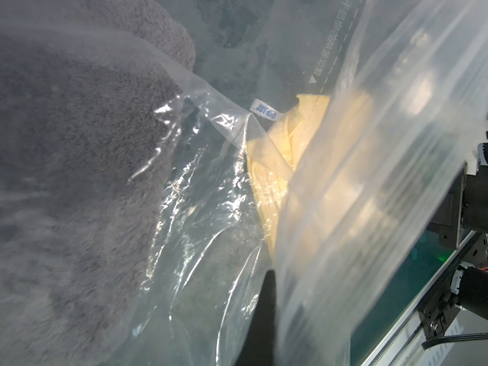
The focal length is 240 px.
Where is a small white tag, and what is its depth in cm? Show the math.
Position in the image: (260, 108)
Edges: (252, 103), (280, 119)
Span in the image = √((280 - 252)² + (119 - 103)²) = 32 px
True span ≈ 2.9 cm
Depth = focal length · true span / span in the image = 240 · 2.9 / 32 = 21.8 cm
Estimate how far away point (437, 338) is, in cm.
36.2
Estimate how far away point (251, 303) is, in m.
0.229
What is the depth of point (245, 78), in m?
0.208
